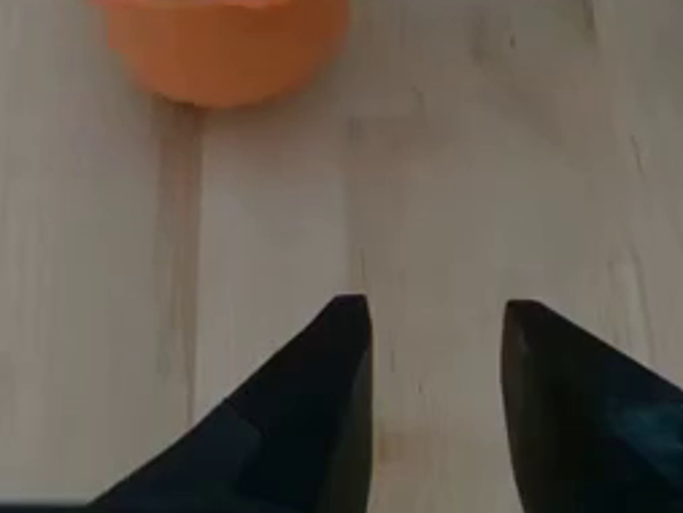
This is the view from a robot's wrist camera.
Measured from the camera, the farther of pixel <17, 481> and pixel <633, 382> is pixel <17, 481>.
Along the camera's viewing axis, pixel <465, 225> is twenty-eight centimetres out.
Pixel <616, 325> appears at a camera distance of twenty-eight centimetres.
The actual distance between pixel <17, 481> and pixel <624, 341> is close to nineteen centimetres.
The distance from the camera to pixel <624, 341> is twenty-seven centimetres.
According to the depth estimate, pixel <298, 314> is twenty-seven centimetres from the camera.
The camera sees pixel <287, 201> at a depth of twenty-eight centimetres.
